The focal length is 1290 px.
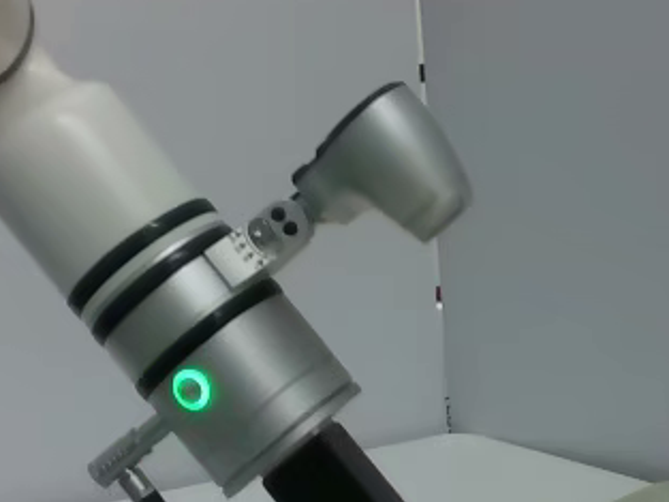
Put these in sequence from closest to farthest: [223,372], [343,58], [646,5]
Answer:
[223,372] → [646,5] → [343,58]

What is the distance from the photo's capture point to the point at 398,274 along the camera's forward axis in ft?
3.356

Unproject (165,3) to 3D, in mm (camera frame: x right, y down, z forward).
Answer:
(-117, -172, 919)

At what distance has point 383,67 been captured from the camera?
1.002 metres

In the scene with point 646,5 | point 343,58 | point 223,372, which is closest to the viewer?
point 223,372

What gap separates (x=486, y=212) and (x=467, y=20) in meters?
0.143

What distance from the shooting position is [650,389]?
0.843 metres

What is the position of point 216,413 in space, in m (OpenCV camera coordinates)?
(-0.036, 0.050, 0.400)

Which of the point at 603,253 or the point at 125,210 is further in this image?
the point at 603,253

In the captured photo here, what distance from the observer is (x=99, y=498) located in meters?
0.923

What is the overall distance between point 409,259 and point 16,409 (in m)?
0.323

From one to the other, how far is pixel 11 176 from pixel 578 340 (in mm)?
569

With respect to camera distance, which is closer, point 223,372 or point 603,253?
point 223,372

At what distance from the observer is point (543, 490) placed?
853 mm

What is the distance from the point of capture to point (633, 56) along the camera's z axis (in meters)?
0.821

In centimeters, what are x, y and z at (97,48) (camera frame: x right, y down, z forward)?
(-16.1, -13.7, 89.9)

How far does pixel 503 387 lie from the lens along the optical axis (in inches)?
38.70

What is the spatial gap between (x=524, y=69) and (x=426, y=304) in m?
0.218

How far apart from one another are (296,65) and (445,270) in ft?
0.663

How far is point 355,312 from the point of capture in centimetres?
100.8

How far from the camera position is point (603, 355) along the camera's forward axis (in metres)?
0.880

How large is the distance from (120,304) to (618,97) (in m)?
0.516
